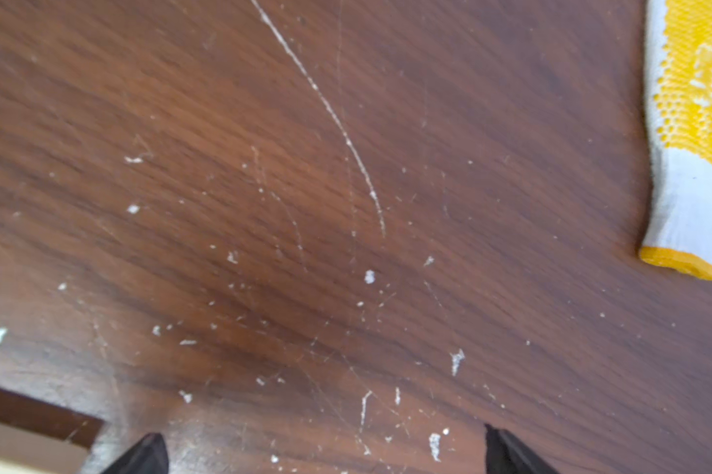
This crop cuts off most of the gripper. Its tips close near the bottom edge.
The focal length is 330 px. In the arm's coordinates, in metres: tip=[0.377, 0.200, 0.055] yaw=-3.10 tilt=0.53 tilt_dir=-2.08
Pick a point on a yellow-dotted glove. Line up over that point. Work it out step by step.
Yellow-dotted glove: pixel (697, 71)
Where the gripper would land: (295, 408)
Error right in the picture ≈ 0.206 m
Error up in the picture ≈ 0.145 m
Picture right, in the arm's axes = (cos(yaw), sin(yaw)) = (cos(-3.10), sin(-3.10)) = (-0.999, -0.042)
Picture up, in the arm's axes = (-sin(yaw), cos(yaw)) = (0.042, -0.999)
Move = error right * picture right + error up * picture up = 0.206 * (-0.999, -0.042) + 0.145 * (0.042, -0.999) = (-0.200, -0.154) m
Goal = tip + move = (0.377, 0.200) + (-0.200, -0.154) = (0.177, 0.046) m
Length of the move = sqrt((-0.200)^2 + (-0.154)^2) = 0.252 m
Already lined up (within 0.02 m)? 0.252 >= 0.02, so no
